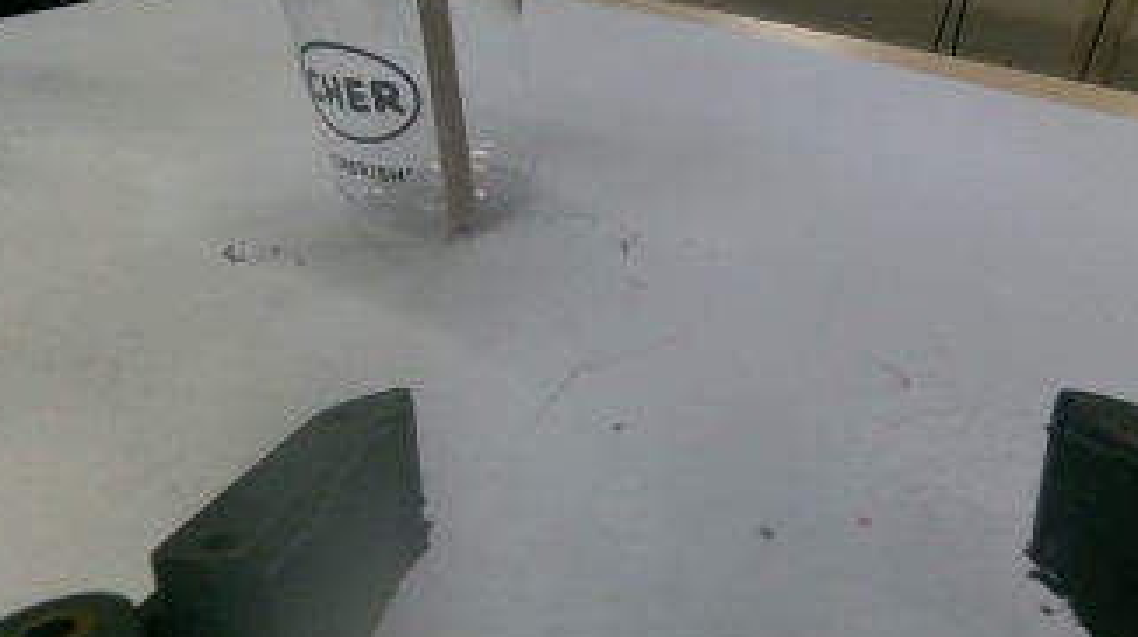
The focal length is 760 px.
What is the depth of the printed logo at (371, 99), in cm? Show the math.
True size ≈ 3.5 cm
Edge pixels: (307, 78), (416, 114)
Size in pixels = √((416 − 307)² + (114 − 78)²) = 115 px
Distance = focal length × true size ÷ size in pixels = 760 × 3.5 ÷ 115 = 23.1 cm
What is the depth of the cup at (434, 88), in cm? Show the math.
True size ≈ 6.3 cm
Edge pixels: (313, 98), (523, 82)
Size in pixels = √((523 − 313)² + (98 − 82)²) = 211 px
Distance = focal length × true size ÷ size in pixels = 760 × 6.3 ÷ 211 = 22.7 cm
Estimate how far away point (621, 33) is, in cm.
43.7
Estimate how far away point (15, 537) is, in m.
0.16
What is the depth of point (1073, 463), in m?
0.09
